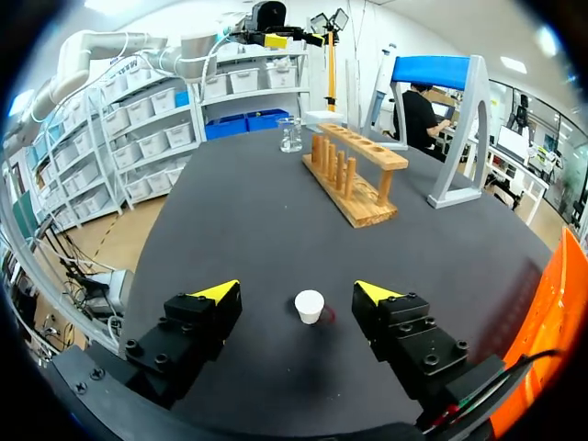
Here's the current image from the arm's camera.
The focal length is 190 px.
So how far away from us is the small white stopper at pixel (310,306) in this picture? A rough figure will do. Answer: It's 13 cm away.
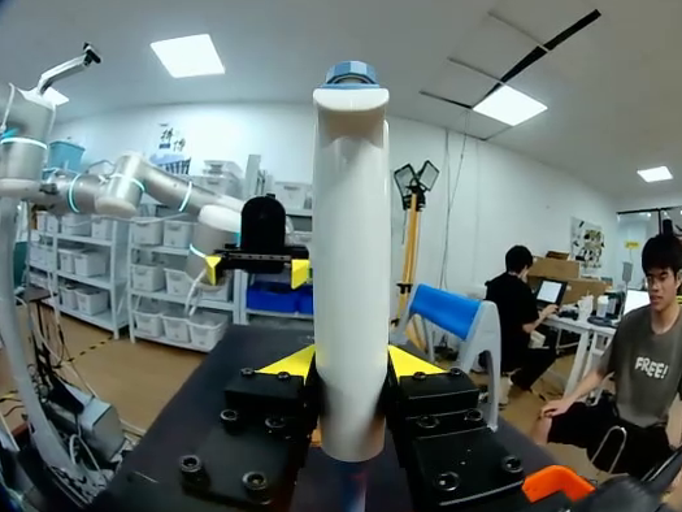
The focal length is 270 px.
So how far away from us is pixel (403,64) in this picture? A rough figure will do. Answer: It's 181 cm away.
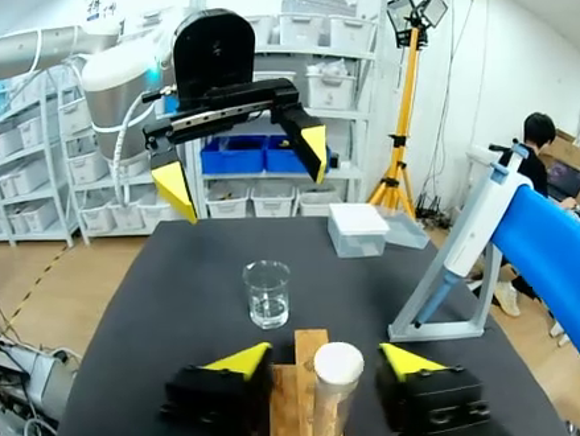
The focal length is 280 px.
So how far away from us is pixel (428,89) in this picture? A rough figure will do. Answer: It's 208 cm away.
